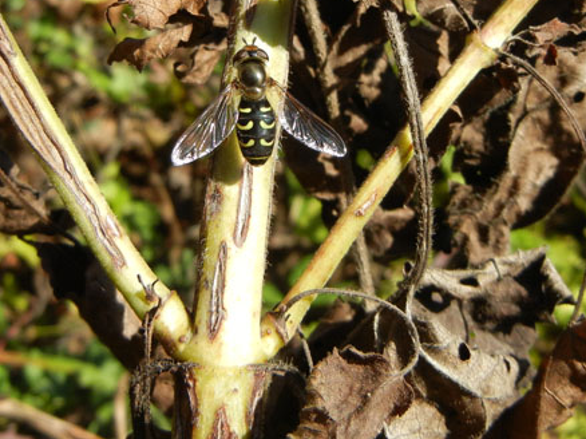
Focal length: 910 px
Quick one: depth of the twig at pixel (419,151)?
9.5 centimetres

